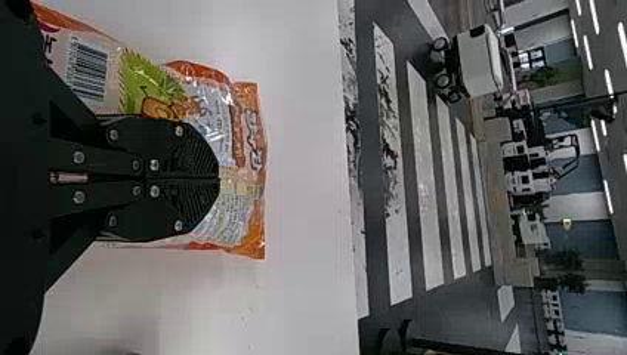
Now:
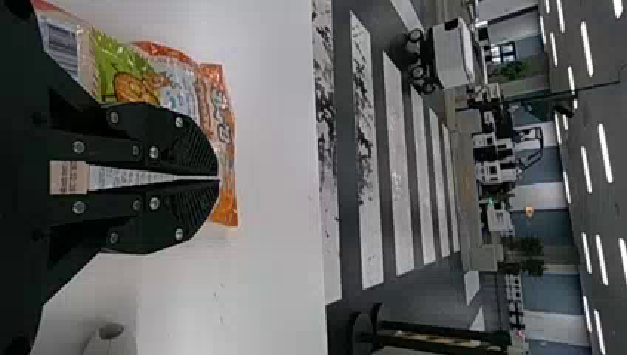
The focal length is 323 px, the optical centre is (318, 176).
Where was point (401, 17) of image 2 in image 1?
[424, 26]
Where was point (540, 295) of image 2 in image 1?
[582, 313]
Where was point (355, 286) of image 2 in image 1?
[383, 301]
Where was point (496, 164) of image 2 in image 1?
[528, 174]
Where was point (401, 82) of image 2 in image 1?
[426, 91]
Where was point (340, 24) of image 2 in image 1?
[363, 35]
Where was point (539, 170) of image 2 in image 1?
[575, 179]
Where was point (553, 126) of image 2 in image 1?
[590, 132]
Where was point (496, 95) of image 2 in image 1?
[526, 102]
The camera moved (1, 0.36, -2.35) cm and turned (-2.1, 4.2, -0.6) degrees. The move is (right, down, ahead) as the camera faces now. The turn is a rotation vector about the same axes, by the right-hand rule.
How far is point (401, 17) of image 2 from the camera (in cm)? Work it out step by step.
Same point in image 1: (424, 26)
Lens distortion: small
With the camera's turn undone = (424, 26) rotated by (2.1, -4.2, 0.6) degrees = (402, 16)
Disparity in x = 402 - 401 = 1 px, too small to triangulate
Depth by eye ~ 409.5 cm
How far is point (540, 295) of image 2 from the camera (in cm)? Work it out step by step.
Same point in image 1: (582, 313)
Lens distortion: small
With the camera's turn undone = (582, 313) rotated by (2.1, -4.2, 0.6) degrees = (540, 295)
Disparity in x = 540 - 540 = 0 px, too small to triangulate
Depth by eye ~ 1139.3 cm
